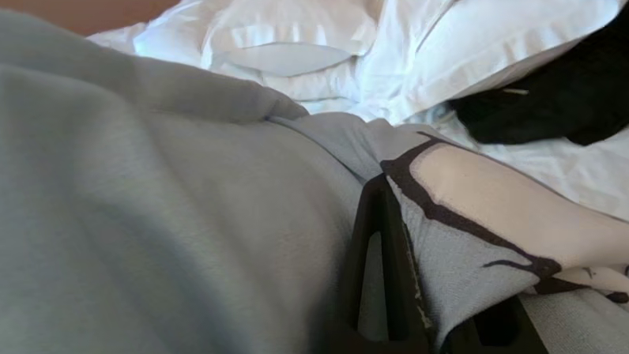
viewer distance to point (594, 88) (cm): 90.5
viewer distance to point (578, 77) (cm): 92.4
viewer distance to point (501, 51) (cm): 92.6
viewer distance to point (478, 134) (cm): 100.1
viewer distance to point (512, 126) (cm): 96.4
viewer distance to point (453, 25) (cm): 98.4
